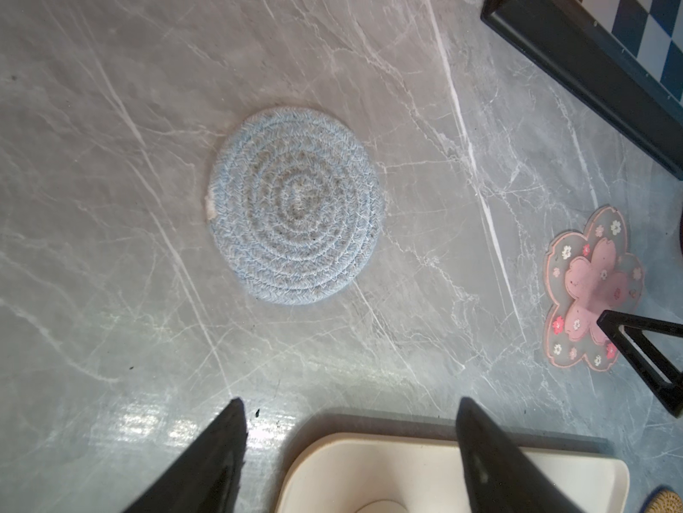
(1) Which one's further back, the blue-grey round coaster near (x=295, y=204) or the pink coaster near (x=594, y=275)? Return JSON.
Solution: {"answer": "pink coaster"}
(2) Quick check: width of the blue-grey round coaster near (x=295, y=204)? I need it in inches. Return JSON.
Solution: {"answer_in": 4.0}
